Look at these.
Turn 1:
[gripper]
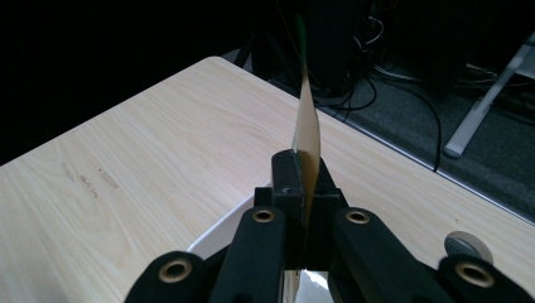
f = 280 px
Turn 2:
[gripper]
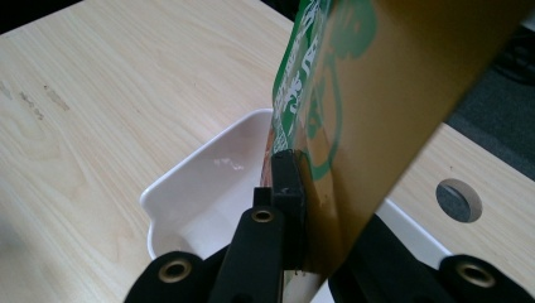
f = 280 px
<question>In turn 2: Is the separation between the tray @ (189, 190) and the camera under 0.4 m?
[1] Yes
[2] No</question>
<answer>1</answer>
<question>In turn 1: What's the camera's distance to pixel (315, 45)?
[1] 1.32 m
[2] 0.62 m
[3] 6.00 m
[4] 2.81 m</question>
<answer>1</answer>
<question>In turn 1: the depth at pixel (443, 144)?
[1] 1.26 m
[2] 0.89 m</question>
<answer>1</answer>
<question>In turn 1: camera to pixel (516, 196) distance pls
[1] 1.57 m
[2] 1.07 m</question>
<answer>2</answer>
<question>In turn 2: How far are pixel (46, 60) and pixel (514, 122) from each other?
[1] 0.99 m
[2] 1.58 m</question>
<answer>2</answer>
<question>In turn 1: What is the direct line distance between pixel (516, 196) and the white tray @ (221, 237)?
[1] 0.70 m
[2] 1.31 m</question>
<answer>2</answer>
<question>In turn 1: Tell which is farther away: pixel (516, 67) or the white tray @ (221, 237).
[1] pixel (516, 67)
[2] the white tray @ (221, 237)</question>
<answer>1</answer>
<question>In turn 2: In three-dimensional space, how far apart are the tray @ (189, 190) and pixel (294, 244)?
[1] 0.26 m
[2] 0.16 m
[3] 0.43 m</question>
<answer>2</answer>
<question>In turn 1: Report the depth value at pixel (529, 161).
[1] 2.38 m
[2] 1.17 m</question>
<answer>2</answer>
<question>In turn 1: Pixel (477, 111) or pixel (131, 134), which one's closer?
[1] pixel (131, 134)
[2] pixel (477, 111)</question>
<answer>1</answer>
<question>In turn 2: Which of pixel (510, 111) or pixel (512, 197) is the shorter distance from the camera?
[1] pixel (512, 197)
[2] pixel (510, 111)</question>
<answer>1</answer>
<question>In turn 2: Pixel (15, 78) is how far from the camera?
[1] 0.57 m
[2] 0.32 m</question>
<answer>2</answer>
